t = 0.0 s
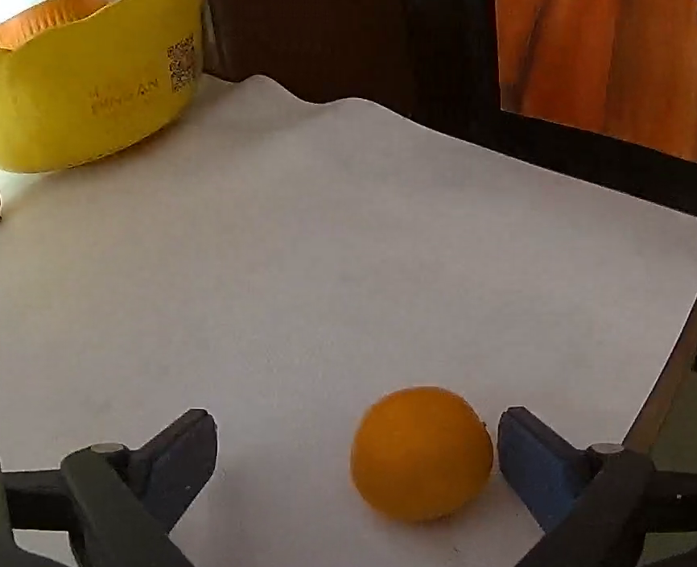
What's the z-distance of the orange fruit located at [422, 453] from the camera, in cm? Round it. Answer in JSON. {"result_cm": 14}
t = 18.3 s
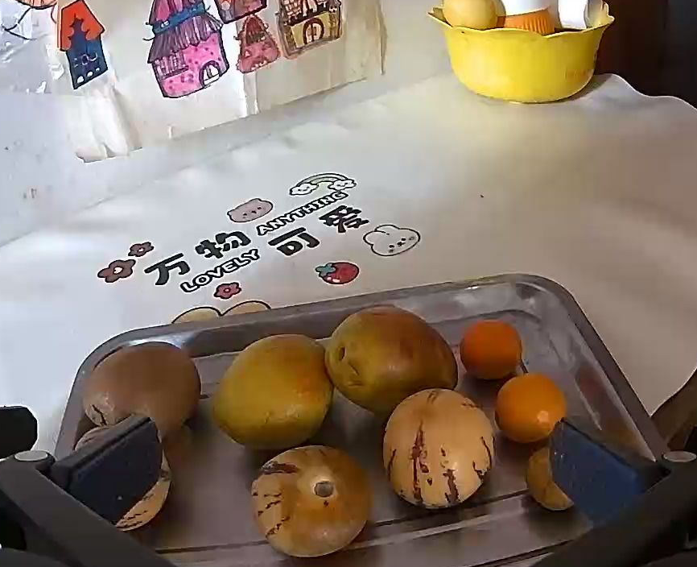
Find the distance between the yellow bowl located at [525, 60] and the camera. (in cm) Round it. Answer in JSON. {"result_cm": 58}
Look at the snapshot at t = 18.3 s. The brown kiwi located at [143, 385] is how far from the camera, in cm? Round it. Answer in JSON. {"result_cm": 30}
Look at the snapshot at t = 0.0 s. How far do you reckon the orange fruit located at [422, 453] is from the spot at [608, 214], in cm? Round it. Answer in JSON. {"result_cm": 16}
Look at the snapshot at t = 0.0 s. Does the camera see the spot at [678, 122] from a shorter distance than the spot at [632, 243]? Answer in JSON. {"result": false}
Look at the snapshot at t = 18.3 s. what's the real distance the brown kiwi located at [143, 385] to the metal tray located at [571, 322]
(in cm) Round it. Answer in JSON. {"result_cm": 24}
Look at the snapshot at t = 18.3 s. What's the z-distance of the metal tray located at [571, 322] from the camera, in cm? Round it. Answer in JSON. {"result_cm": 34}
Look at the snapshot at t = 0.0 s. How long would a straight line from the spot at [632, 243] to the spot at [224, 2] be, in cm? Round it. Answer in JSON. {"result_cm": 33}
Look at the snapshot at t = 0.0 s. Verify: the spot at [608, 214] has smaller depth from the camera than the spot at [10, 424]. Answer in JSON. {"result": false}
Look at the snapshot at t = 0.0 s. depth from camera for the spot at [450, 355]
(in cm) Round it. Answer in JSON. {"result_cm": 19}
